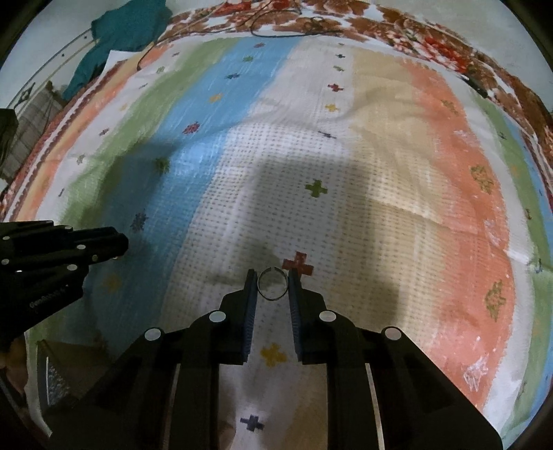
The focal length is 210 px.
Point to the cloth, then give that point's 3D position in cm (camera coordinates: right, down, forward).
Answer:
[380,208], at (7.6, -1.3, 14.2)

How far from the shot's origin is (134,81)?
28.6 cm

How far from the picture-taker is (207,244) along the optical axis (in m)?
0.14

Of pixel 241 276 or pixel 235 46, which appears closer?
pixel 241 276

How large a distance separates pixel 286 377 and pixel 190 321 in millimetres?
71

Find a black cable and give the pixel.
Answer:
(280,36)

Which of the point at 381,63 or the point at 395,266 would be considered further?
the point at 381,63

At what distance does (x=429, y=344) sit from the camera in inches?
4.02

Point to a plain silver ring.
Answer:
(272, 284)

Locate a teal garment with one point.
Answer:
(117, 38)

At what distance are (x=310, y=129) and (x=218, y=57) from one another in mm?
264

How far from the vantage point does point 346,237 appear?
13.7cm

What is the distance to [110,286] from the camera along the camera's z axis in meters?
0.14

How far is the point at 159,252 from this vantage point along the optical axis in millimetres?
144

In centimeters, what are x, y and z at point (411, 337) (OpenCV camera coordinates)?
(9.0, 7.4, 10.6)

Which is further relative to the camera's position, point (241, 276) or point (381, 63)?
point (381, 63)

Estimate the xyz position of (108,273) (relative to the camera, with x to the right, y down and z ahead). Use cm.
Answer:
(-14.7, 4.1, 14.0)

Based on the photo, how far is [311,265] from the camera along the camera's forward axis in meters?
0.13

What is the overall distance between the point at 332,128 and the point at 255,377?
0.669 feet

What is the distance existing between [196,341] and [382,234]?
130 millimetres

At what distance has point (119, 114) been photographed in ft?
0.78
